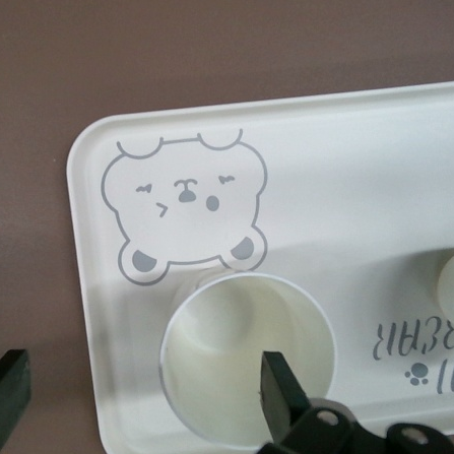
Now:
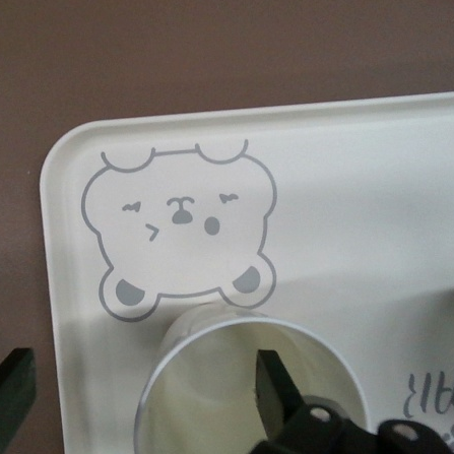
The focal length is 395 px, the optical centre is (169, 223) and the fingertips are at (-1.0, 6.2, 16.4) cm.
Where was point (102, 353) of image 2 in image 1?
[122, 312]
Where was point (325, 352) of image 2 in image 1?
[308, 308]
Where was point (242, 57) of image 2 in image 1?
[238, 56]
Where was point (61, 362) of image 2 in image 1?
[89, 319]
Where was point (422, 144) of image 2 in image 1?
[392, 131]
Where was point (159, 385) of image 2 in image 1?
[171, 338]
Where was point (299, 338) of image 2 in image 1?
[287, 296]
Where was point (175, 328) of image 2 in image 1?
[183, 289]
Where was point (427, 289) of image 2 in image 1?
[394, 254]
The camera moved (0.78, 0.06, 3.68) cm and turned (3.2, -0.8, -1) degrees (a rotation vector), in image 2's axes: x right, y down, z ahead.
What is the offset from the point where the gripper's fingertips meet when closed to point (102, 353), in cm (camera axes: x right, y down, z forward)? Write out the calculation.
Match in image 1: (122, 312)
Lens distortion: small
Corrected for the turn = (122, 312) rotated by (-3.2, 0.8, 1) degrees = (125, 335)
Parallax in x = 125 - 102 = 23 px
Pixels from centre = 125 - 169 = -44 px
Depth = (focal length * move right - pixels from centre * move ahead) / parallax = (395 * 0.78 - (-44) * 3.68) / 23 = (308.1 - (-161.92)) / 23 = 470.02 / 23 = 20.4 cm
Right of the camera = (x - centre x) * depth / focal length = (102 - 169) * 20.4 / 395 = -3.5 cm
Down from the camera = (y - centre y) * depth / focal length = (353 - 223) * 20.4 / 395 = 6.7 cm
From the fingertips = (right, down, depth) - fingertips = (-3.5, 6.7, 20.4) - (-1.0, 6.2, 16.4) = (-2.5, 0.5, 4.0) cm
Between the fingers? no
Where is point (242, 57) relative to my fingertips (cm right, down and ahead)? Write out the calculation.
Match in image 1: (238, 56)
Lens distortion: small
Corrected for the turn = (238, 56) rotated by (-3.2, 0.8, 1) degrees = (245, 82)
Parallax in y = 82 - 57 = 25 px
Pixels from centre = 82 - 223 = -141 px
Depth = (focal length * move down - pixels from centre * move ahead) / parallax = (395 * 0.06 - (-141) * 3.68) / 25 = (23.7 - (-518.88)) / 25 = 542.58 / 25 = 21.7 cm
Right of the camera = (x - centre x) * depth / focal length = (242 - 169) * 21.7 / 395 = 4.0 cm
Down from the camera = (y - centre y) * depth / focal length = (57 - 223) * 21.7 / 395 = -9.1 cm
From the fingertips = (right, down, depth) - fingertips = (4.0, -9.1, 21.7) - (-1.0, 6.2, 16.4) = (5.0, -15.3, 5.3) cm
Between the fingers? no
